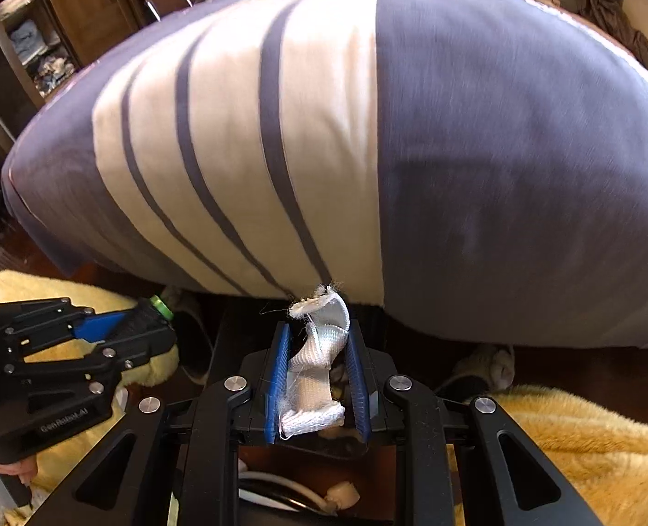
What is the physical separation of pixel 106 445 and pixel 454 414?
3.56 inches

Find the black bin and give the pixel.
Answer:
(315, 520)

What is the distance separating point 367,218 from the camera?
0.133 metres

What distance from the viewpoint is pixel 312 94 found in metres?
0.103

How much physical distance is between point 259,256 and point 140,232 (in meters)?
0.112

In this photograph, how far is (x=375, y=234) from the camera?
0.471 feet

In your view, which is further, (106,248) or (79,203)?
(106,248)

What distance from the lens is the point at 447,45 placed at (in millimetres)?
85

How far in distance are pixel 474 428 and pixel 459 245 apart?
0.091 meters

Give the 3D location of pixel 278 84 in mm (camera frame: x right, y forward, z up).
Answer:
(-19, 105, 78)

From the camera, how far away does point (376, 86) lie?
0.096 m

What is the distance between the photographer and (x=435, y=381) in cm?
44.9

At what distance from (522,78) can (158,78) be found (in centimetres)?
18.7

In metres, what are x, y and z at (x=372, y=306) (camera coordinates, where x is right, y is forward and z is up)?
(0.052, 0.304, -0.047)

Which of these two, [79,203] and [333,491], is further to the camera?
[333,491]

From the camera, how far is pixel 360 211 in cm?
13.1

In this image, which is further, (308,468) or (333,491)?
(308,468)

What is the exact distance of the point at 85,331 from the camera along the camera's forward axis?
0.420ft
